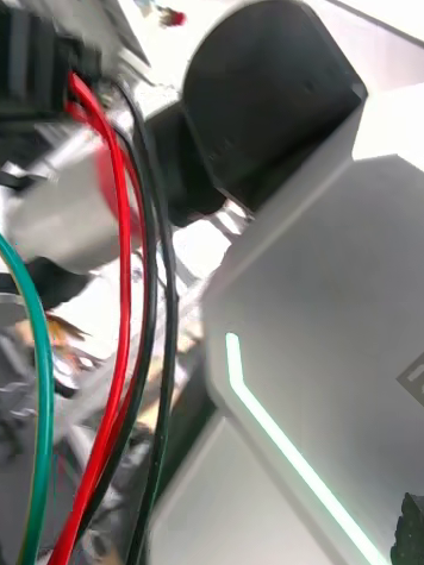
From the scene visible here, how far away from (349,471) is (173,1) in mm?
3612

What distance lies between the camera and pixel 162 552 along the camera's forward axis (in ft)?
0.685

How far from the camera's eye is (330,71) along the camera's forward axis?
0.877 ft

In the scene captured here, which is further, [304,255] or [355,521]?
[304,255]

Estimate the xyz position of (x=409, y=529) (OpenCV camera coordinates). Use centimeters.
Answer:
(4.2, 5.3, 9.8)

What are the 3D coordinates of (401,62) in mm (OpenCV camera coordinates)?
(1056, -1227, 2651)

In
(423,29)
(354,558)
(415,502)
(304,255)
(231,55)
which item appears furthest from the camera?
(423,29)

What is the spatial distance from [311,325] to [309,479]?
2.28 inches

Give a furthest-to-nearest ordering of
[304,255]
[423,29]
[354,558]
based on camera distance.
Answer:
[423,29] > [304,255] > [354,558]

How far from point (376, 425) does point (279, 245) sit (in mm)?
80

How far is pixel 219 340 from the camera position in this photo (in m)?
0.204

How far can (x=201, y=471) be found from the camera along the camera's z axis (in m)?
0.206

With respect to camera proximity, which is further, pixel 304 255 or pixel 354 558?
pixel 304 255

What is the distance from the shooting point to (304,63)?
0.896ft

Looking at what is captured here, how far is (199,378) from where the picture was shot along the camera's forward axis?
0.227 metres

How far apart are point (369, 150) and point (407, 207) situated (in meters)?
0.031

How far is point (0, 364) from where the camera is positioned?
2631 millimetres

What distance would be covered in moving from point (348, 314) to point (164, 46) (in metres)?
3.329

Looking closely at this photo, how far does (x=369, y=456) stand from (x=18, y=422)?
2.443 m

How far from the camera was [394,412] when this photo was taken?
0.157 metres

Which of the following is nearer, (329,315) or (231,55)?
(329,315)

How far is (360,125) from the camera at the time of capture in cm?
20.4

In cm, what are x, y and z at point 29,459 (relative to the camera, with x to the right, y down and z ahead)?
(-92.1, 89.7, 229.3)
